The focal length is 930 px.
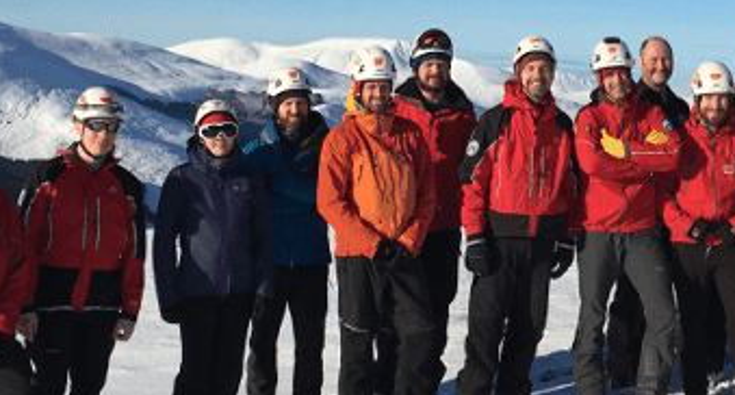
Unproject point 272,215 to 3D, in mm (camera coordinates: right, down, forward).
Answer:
(-549, 111, 5738)

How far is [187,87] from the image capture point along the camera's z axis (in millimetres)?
77492

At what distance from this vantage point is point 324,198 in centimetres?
545

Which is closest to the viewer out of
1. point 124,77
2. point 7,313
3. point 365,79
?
point 7,313

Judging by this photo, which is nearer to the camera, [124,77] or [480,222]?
[480,222]

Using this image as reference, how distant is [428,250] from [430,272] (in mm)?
145

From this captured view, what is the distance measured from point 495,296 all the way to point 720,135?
1.77 metres

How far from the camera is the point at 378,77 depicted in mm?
5575

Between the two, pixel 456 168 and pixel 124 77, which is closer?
pixel 456 168

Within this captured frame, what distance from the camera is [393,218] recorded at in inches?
213

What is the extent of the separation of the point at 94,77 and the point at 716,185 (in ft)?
191

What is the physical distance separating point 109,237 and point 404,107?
2.06 metres

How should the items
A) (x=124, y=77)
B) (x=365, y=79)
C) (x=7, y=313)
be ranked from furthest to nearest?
(x=124, y=77)
(x=365, y=79)
(x=7, y=313)

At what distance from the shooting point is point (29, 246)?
16.1 ft

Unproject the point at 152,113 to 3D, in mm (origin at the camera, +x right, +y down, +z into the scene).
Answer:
(-9152, -3632, 43036)

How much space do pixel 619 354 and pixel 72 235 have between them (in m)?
3.73

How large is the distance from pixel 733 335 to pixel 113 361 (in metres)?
4.90

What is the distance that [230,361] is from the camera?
546 cm

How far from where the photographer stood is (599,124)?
221 inches

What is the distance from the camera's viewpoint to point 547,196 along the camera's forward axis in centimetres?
552

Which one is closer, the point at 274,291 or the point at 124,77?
the point at 274,291

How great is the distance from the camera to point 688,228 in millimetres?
5661

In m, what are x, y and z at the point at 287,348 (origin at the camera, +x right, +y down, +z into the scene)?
(-0.66, 1.30, 8.24)
